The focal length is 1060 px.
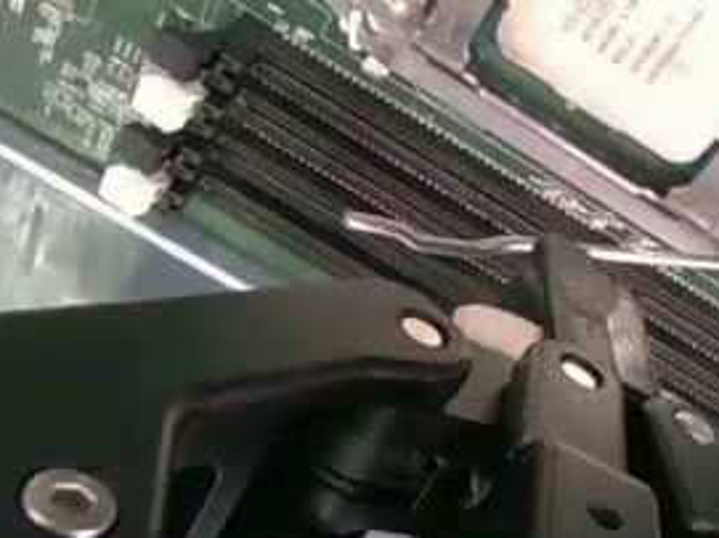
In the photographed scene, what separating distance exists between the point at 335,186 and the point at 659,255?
0.200ft

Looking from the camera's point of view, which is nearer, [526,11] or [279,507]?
[279,507]

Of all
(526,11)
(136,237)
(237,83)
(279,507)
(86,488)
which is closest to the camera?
(86,488)

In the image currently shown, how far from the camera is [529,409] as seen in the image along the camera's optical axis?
11.0cm

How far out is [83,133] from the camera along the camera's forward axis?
0.214 m

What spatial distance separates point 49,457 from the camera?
78mm

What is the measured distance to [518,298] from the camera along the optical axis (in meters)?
0.153

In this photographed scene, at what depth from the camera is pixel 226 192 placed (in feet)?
0.672

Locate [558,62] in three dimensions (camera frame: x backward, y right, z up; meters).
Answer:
(-0.167, 0.032, 0.033)

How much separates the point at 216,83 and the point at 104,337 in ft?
0.320

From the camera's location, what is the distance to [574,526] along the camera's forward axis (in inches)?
3.46

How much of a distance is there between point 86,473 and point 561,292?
0.081 m

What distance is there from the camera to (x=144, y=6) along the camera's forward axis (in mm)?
194

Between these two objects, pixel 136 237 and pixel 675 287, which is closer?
pixel 675 287

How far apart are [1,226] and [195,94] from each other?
1.85 inches

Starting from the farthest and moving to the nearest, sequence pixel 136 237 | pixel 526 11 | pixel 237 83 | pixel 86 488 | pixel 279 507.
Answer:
pixel 136 237
pixel 237 83
pixel 526 11
pixel 279 507
pixel 86 488

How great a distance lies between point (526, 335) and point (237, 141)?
0.270 ft

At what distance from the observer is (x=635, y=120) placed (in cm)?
16.8

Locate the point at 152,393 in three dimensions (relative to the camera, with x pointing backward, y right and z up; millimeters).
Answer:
(-88, -17, -10)

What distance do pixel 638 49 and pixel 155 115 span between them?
3.16 inches

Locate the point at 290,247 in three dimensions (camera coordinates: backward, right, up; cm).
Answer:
(-21.1, -1.3, 0.4)

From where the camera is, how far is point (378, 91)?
0.619 feet

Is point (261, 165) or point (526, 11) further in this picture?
point (261, 165)
